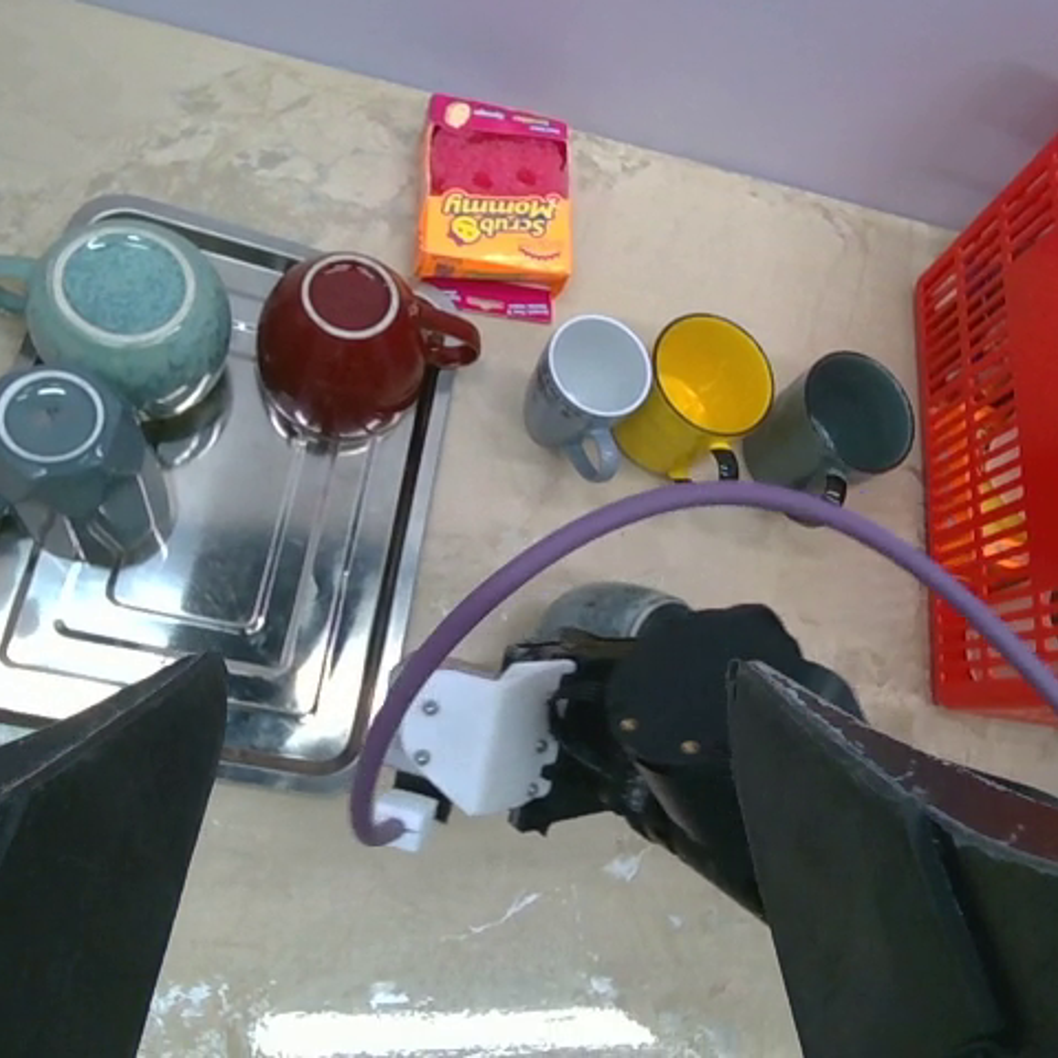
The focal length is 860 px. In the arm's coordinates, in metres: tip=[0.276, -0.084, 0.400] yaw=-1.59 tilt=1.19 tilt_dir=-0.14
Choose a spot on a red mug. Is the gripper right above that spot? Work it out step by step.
Red mug: at (347, 340)
Where the gripper would land: (316, 785)
Error right in the picture ≈ -0.007 m (as if seen from straight overhead; perspective puts the point's pixel right of the landing spot)
Error up in the picture ≈ 0.242 m
Picture right, in the arm's axes = (cos(yaw), sin(yaw)) = (cos(-1.59), sin(-1.59)) = (-0.019, -1.000)
Picture up, in the arm's axes = (-sin(yaw), cos(yaw)) = (1.000, -0.019)
Move = error right × picture right + error up × picture up = -0.007 × (-0.019, -1.000) + 0.242 × (1.000, -0.019) = (0.242, 0.002) m
Target = tip + move = (0.276, -0.084) + (0.242, 0.002) = (0.518, -0.082) m
Length of the move = √(0.242² + 0.002²) = 0.242 m
Lined up (within 0.02 m)? 0.242 ≥ 0.02, so no
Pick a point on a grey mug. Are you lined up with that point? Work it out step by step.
Grey mug: at (69, 463)
Where the gripper would land: (316, 785)
Error right in the picture ≈ -0.132 m
Error up in the picture ≈ 0.137 m
Picture right, in the arm's axes = (cos(yaw), sin(yaw)) = (cos(-1.59), sin(-1.59)) = (-0.019, -1.000)
Picture up, in the arm's axes = (-sin(yaw), cos(yaw)) = (1.000, -0.019)
Move = error right × picture right + error up × picture up = -0.132 × (-0.019, -1.000) + 0.137 × (1.000, -0.019) = (0.140, 0.129) m
Target = tip + move = (0.276, -0.084) + (0.140, 0.129) = (0.416, 0.045) m
Length of the move = √(0.140² + 0.129²) = 0.190 m
Lined up (within 0.02 m)? 0.190 ≥ 0.02, so no
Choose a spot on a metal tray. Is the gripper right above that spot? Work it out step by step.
Metal tray: at (283, 571)
Where the gripper would land: (316, 785)
Error right in the picture ≈ -0.029 m
Error up in the picture ≈ 0.125 m
Picture right, in the arm's axes = (cos(yaw), sin(yaw)) = (cos(-1.59), sin(-1.59)) = (-0.019, -1.000)
Picture up, in the arm's axes = (-sin(yaw), cos(yaw)) = (1.000, -0.019)
Move = error right × picture right + error up × picture up = -0.029 × (-0.019, -1.000) + 0.125 × (1.000, -0.019) = (0.126, 0.027) m
Target = tip + move = (0.276, -0.084) + (0.126, 0.027) = (0.402, -0.057) m
Length of the move = √(0.126² + 0.027²) = 0.129 m
Lined up (within 0.02 m)? 0.129 ≥ 0.02, so no
